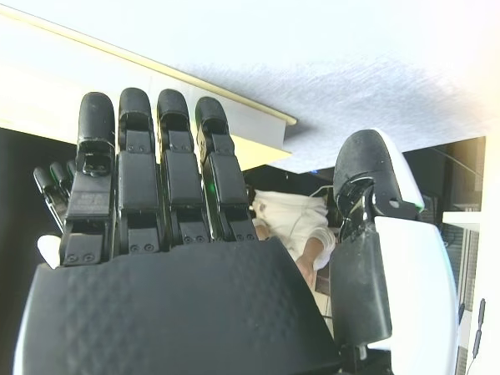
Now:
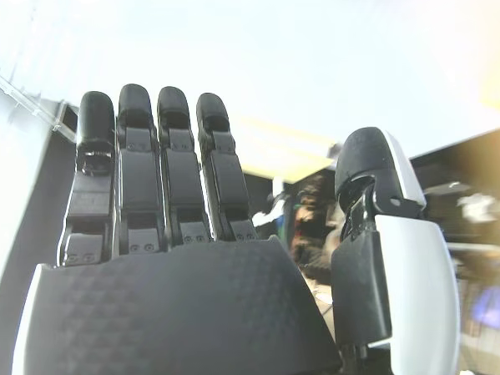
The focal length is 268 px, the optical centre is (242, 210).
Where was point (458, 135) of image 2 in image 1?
[455, 135]
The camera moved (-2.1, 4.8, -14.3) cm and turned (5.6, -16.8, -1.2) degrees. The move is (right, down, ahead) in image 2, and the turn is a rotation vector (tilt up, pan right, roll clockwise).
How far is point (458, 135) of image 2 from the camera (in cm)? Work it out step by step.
Match in image 1: (455, 135)
Lens distortion: too large to triangulate
Depth ~ 30.1 cm
